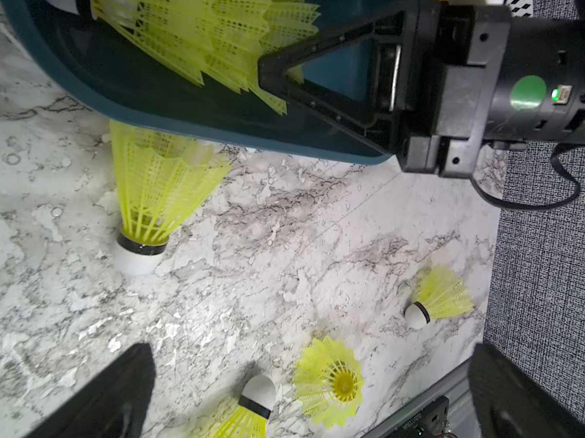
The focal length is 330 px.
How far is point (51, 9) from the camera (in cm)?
15.6
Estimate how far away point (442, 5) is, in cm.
12.9
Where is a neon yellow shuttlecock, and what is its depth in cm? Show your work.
Position in the image: (327, 378)
Endpoints: (296, 368), (361, 396)
Span in pixels = √((361 − 296)² + (396 − 368)²) = 71 px
Physical span ≈ 6.7 cm
Depth = focal length × physical span / span in pixels = 330 × 6.7 / 71 = 31.1 cm
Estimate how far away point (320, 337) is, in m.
0.31
